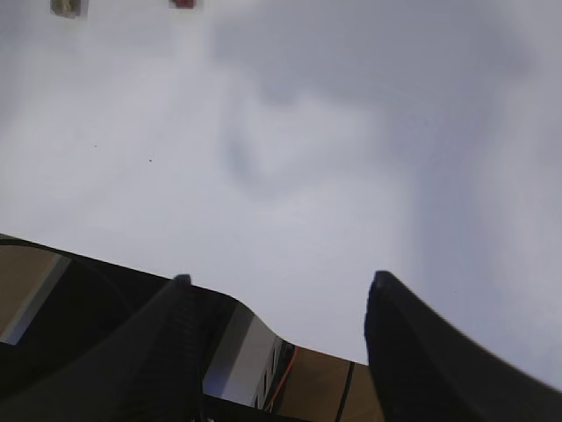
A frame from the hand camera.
Need the closer of point (x=36, y=395) and point (x=87, y=143) to the camera.
point (x=36, y=395)

the depth at point (x=288, y=221)? Use centimeters.
29.1

camera to point (x=470, y=400) distance pls
Use centimeters.
6.3

What depth does the camera see point (x=516, y=267) at? Use centimeters.
28.3

How far does point (x=500, y=96) lie from the point of view of this shot? Use centimeters.
25.7

Point (x=378, y=75) — depth? Use centimeters.
26.1

